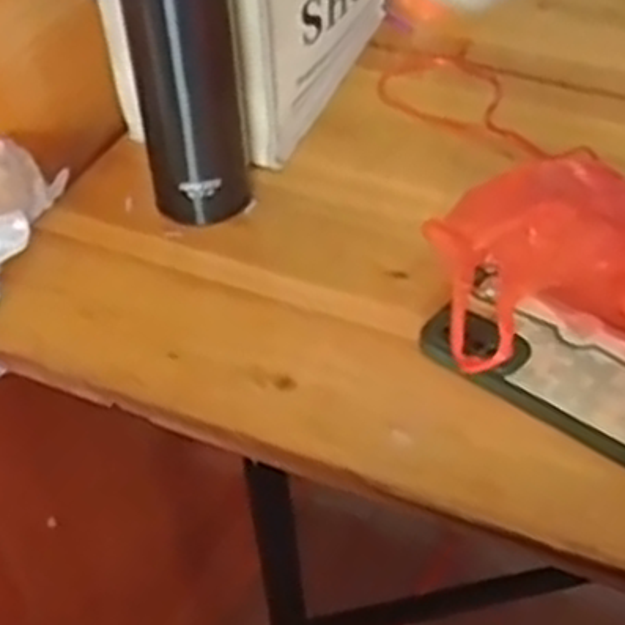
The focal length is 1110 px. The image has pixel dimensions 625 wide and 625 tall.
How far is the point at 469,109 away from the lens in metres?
0.821

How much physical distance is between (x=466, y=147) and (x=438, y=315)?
0.640 feet

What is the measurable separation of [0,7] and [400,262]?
13.29 inches

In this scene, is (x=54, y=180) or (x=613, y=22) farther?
(x=613, y=22)

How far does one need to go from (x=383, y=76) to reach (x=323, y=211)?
0.530 feet

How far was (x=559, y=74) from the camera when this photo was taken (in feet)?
2.774

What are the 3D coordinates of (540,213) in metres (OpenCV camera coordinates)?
(0.132, -0.057, 0.635)

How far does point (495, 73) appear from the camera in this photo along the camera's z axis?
852 mm

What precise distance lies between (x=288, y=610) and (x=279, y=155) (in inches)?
20.48

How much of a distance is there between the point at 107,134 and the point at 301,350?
25.3 centimetres

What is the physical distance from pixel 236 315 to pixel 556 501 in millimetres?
228

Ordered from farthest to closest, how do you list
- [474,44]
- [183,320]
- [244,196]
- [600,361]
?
[474,44], [244,196], [183,320], [600,361]

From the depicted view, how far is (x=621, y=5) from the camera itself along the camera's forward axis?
91.6cm

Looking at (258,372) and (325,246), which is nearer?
(258,372)

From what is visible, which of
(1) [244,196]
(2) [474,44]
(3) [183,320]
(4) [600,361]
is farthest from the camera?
(2) [474,44]

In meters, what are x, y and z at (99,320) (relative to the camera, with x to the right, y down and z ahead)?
(-0.127, 0.005, 0.669)

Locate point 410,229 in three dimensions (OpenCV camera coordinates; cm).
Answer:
(6.3, -5.4, 71.9)

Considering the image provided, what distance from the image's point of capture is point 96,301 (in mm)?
680

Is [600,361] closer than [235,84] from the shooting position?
Yes

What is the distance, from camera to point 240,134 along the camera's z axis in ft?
2.376

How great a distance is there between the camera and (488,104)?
829mm

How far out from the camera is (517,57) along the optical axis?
0.866 metres

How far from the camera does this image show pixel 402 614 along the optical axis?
1.184 m
